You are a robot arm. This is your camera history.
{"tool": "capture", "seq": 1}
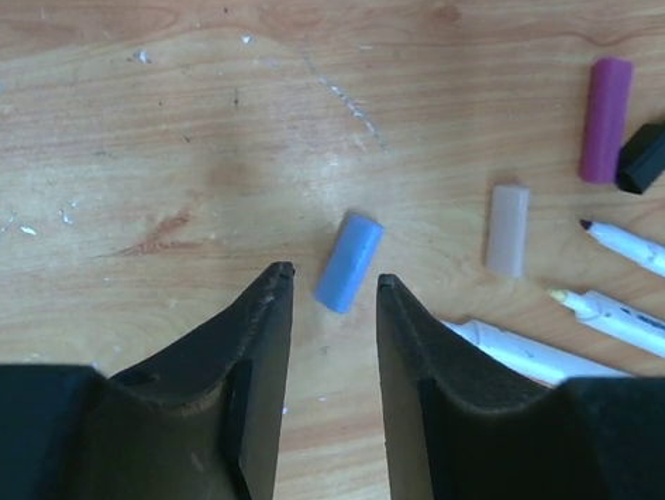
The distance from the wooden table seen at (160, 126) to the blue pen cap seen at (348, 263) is 7 cm.
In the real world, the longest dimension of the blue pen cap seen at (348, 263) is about 3 cm.
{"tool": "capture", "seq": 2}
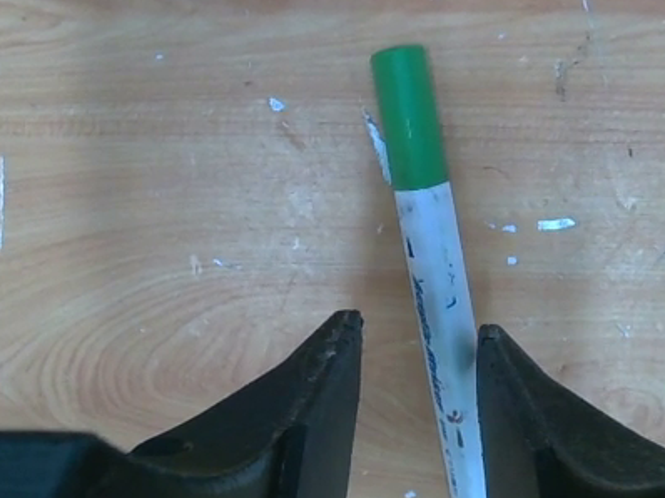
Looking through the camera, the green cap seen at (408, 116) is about 14 cm away.
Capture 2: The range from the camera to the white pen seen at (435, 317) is 15 cm.
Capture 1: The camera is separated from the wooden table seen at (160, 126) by 16 cm.
